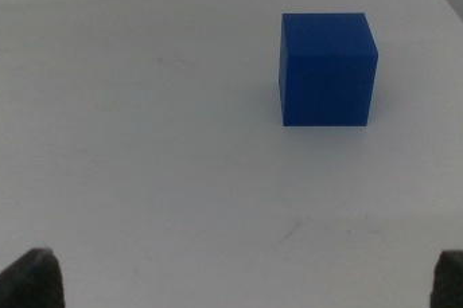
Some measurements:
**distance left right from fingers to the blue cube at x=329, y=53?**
right: 5.5 cm

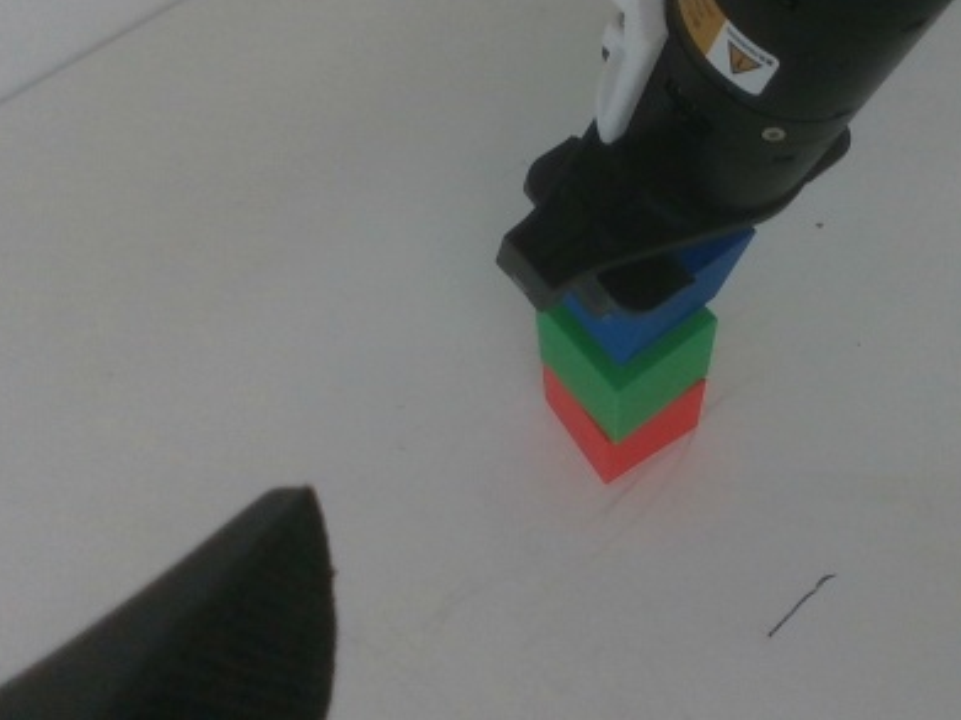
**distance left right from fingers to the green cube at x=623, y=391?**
left: 1.0 cm

